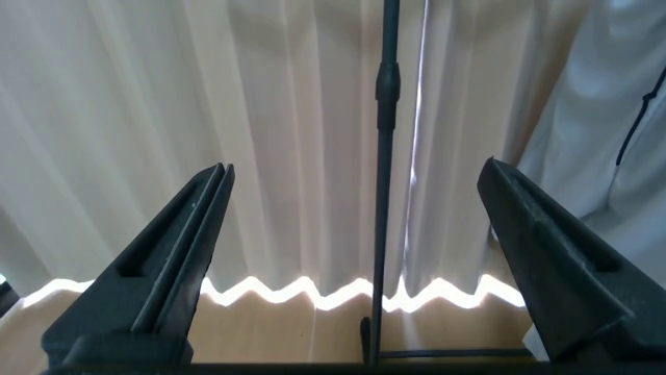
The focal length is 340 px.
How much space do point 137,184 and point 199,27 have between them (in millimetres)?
454

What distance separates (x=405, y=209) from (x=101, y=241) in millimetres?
904

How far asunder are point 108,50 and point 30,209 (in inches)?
23.63

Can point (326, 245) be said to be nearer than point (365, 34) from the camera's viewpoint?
No

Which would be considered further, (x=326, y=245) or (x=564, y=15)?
(x=326, y=245)

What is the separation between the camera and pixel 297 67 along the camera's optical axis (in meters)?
0.666

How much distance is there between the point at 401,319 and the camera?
101.5 cm

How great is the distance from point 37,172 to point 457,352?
122.0 centimetres

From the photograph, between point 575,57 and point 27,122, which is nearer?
point 575,57

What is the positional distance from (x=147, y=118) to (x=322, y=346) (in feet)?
2.504

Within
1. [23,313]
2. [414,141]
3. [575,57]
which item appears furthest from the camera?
[23,313]

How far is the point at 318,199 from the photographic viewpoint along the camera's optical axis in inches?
33.19

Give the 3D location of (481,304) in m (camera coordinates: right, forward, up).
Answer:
(0.470, 1.033, -0.363)

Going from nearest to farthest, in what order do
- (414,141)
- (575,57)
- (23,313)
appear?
(575,57) → (414,141) → (23,313)

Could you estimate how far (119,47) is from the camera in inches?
26.28

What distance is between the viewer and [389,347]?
37.52 inches

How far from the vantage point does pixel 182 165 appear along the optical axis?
82.6 cm

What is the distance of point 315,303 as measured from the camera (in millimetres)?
1075

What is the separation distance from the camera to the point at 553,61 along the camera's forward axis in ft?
2.108

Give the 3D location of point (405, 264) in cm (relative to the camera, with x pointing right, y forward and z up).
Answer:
(21.4, 95.2, -21.7)

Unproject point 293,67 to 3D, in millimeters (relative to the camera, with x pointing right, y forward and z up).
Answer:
(-71, 667, 239)

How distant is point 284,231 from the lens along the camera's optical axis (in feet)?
3.068

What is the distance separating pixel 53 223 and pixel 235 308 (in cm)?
59.6
